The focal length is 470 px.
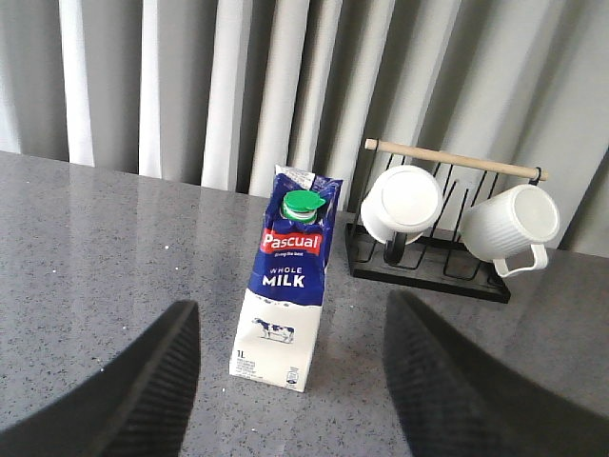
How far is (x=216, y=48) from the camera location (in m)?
0.707

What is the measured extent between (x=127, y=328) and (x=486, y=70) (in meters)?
0.604

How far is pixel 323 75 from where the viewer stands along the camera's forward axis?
712 mm

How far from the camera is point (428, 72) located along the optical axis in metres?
0.708

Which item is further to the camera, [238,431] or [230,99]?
[230,99]

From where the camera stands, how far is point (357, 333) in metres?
0.549

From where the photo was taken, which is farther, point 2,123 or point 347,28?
point 2,123

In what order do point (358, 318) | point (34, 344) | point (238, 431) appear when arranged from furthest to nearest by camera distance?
point (358, 318)
point (34, 344)
point (238, 431)

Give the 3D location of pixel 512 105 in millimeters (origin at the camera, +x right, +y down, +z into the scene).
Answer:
(321, -158, 727)

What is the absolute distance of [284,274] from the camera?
395 mm

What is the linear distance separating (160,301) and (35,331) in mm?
124

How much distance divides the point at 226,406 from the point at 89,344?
15.2 centimetres

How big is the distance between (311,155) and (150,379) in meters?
0.713

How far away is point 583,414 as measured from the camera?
66mm

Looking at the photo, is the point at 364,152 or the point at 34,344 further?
the point at 364,152

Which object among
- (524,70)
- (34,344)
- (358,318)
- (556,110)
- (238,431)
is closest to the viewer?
(238,431)

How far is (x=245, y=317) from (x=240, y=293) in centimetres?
15.6

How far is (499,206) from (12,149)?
2.520 ft

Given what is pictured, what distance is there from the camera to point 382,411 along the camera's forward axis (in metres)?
0.457

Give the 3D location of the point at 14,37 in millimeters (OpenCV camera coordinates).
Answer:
(-445, -261, 721)

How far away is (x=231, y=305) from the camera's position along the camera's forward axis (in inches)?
21.69

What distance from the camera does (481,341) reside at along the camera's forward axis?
1.897 ft

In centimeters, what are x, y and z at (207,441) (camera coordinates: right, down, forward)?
(-8.1, 19.6, 39.5)
